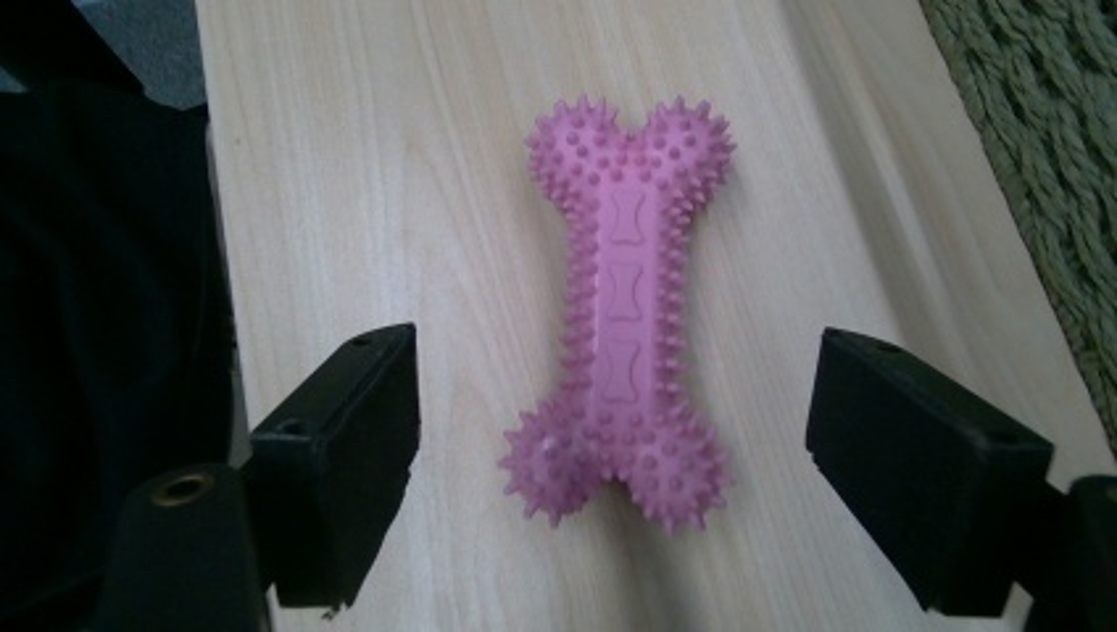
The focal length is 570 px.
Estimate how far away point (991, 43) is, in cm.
16.4
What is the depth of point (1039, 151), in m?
0.156
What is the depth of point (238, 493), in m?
0.061
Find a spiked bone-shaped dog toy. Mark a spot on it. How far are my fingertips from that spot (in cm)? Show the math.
Where the fingertips would meet: pixel (602, 349), depth ≈ 11.2 cm
Spiked bone-shaped dog toy: pixel (615, 427), depth ≈ 14.1 cm
Ahead = object depth − fingertip depth = 14.1 − 11.2 = 2.9 cm
Right of the fingertips ≈ 0.5 cm
Down from the fingertips ≈ 2.1 cm
Straight-line distance = √(ahead² + right² + down²) = √(2.9² + 0.5² + 2.1²) = 3.6 cm
